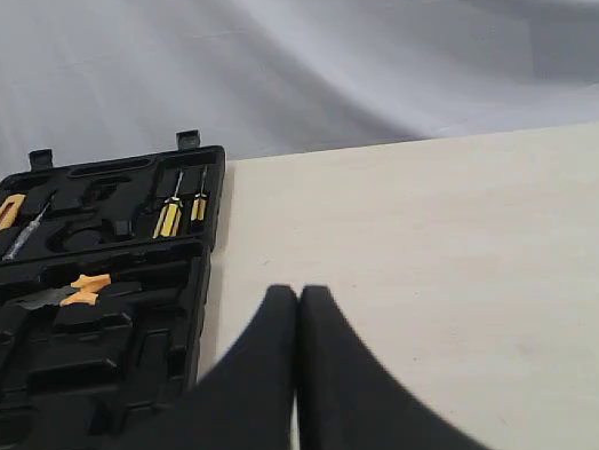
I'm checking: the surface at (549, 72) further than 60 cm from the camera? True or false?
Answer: true
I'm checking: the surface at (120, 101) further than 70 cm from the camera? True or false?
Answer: true
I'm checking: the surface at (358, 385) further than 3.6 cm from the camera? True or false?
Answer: true
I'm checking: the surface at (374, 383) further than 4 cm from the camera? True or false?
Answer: true
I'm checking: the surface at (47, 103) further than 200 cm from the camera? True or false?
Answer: false
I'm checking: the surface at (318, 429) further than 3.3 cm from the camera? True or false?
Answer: true
